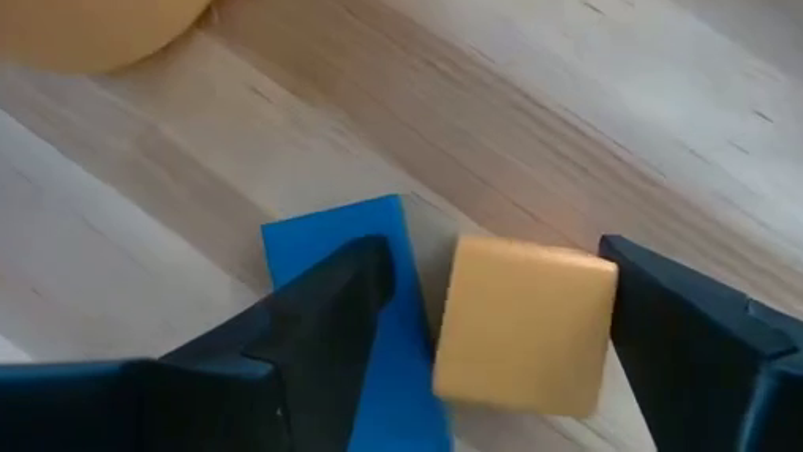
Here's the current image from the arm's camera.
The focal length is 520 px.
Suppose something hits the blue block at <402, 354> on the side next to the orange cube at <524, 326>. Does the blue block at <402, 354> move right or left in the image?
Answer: left
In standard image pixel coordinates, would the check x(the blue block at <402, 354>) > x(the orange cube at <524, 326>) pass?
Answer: no
